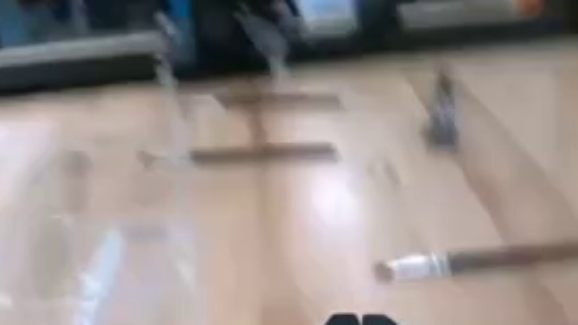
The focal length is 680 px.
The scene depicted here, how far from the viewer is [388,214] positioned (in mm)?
404

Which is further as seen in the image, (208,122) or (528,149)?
(208,122)

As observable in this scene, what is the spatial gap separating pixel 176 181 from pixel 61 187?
0.083 m

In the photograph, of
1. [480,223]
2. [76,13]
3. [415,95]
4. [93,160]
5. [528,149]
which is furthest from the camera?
[76,13]

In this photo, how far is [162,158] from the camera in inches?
19.99

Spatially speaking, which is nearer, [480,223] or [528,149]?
[480,223]

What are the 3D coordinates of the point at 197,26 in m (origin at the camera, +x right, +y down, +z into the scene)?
(-0.086, -0.127, 0.657)

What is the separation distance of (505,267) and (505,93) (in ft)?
0.837

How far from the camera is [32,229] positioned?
0.426 m

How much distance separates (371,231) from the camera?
1.273 ft

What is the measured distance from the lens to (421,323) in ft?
1.016

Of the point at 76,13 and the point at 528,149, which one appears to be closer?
the point at 528,149

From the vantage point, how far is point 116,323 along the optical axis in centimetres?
33.1

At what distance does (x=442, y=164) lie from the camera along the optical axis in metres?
0.456

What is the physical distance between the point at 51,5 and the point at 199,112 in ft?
6.626

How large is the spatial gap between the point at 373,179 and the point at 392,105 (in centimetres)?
13.1

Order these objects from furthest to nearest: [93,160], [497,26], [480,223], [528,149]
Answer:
[497,26], [93,160], [528,149], [480,223]

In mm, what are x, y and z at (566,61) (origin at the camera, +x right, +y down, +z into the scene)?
(255, -91, 628)

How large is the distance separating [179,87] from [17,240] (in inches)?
10.76

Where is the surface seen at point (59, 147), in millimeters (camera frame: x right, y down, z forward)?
(-181, -11, 542)

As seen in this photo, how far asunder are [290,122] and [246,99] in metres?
0.075

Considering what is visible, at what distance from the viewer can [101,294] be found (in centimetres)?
35.5

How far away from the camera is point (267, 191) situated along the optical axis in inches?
17.46
